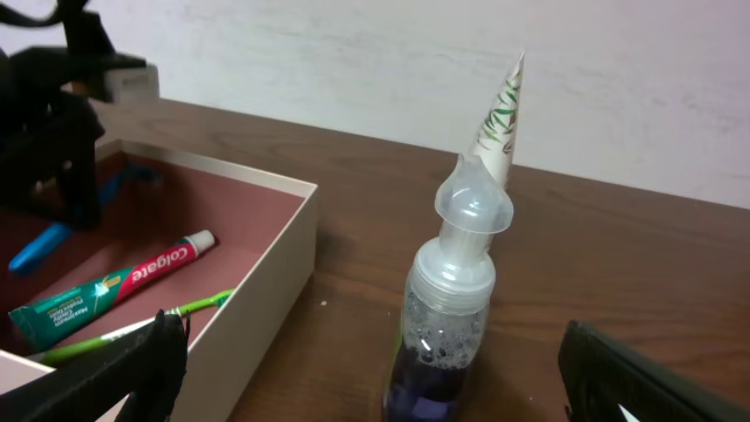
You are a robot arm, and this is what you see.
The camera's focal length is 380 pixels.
A vertical partition drawn in the image halfway between the toothpaste at pixel (48,320) and the bottle at pixel (451,274) splits the picture in two. Which part holds the toothpaste at pixel (48,320): left or right? left
To widen the gap between the bottle at pixel (451,274) and the toothpaste at pixel (48,320) by moving only the bottle at pixel (451,274), should it be shoved right or left in the image? right
